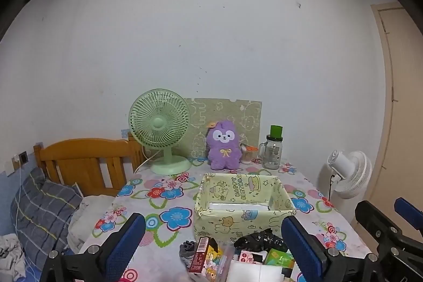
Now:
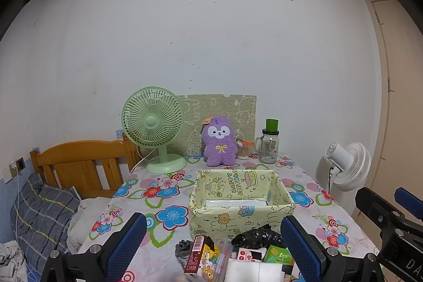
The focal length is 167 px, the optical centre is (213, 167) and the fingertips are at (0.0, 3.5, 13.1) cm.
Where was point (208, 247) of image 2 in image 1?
[212, 249]
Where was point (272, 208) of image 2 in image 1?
[274, 213]
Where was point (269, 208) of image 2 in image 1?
[271, 212]
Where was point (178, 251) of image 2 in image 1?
[182, 251]
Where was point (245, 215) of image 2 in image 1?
[248, 219]
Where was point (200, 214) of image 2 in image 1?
[205, 216]
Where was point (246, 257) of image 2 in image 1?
[247, 259]
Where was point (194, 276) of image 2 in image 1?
[198, 276]
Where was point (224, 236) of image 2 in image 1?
[227, 239]
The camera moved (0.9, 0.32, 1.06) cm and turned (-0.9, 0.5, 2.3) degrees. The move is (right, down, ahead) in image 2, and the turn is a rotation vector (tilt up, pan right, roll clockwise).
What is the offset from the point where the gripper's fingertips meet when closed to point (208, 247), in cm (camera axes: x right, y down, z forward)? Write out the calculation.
In image 1: (212, 249)
Lens distortion: small
With the camera's turn undone = (212, 249) rotated by (0.9, -0.5, -2.3) degrees = (214, 246)
Shift in x = 214 - 208 = 6 px, too small to triangulate
Depth: about 23.6 cm
Right of the camera: about -0.8 cm
Down from the camera: about 12.5 cm
From the fingertips = (right, down, depth) - fingertips = (-0.8, 12.5, 23.6) - (0.0, 3.5, 13.1) = (-0.8, 9.0, 10.5) cm
Between the fingers? no
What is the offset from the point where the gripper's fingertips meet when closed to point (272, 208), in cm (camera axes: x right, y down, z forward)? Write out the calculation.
In image 1: (274, 213)
Lens distortion: small
With the camera's turn undone = (274, 213) rotated by (0.9, -0.5, -2.3) degrees = (274, 208)
Shift in x = 274 - 272 = 2 px, too small to triangulate
Depth: about 27.2 cm
Right of the camera: about 10.4 cm
Down from the camera: about 7.2 cm
From the fingertips = (right, down, depth) - fingertips = (10.4, 7.2, 27.2) - (0.0, 3.5, 13.1) = (10.4, 3.7, 14.1) cm
Between the fingers? no
